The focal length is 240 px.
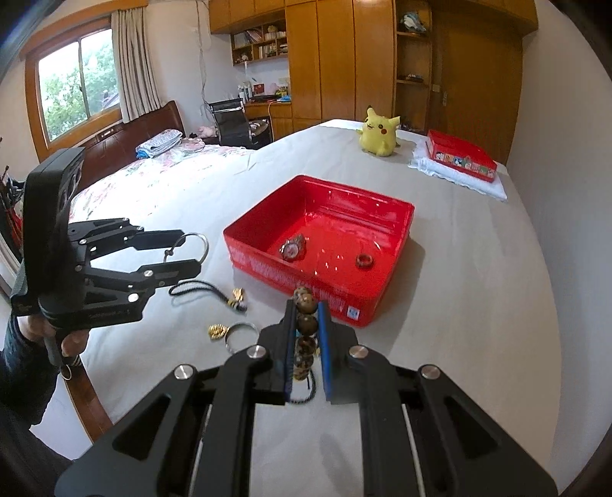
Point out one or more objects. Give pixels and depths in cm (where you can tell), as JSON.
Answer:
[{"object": "Pikachu plush", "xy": [380, 133], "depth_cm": 66.0}, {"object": "silver bangle", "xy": [198, 244]}, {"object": "brown ring", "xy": [363, 259]}, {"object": "brown bead bracelet", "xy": [306, 325]}, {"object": "black cord", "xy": [198, 288]}, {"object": "watch", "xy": [292, 248], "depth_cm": 38.8}]

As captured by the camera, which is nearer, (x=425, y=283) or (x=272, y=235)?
(x=425, y=283)

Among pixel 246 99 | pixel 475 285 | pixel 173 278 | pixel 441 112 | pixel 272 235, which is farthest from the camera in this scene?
pixel 246 99

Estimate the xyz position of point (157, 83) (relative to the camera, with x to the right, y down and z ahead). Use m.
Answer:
(-1.692, -1.893, 1.734)

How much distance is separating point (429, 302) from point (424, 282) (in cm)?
4.0

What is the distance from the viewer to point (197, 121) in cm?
246.0

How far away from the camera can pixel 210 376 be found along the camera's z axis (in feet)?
0.23

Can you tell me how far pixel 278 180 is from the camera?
61.1 cm

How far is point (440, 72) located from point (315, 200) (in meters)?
2.48

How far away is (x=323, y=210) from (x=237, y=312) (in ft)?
0.93

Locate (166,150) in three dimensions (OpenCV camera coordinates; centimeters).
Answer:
(-138.7, -99.6, 186.6)

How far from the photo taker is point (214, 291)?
1.123 ft

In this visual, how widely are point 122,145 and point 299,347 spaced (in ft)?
8.91

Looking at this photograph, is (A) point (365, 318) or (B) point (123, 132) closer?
(A) point (365, 318)

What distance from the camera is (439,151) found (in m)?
0.62

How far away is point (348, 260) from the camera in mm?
386

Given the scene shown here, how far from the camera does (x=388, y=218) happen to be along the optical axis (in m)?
0.43

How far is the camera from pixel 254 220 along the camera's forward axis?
0.40 metres
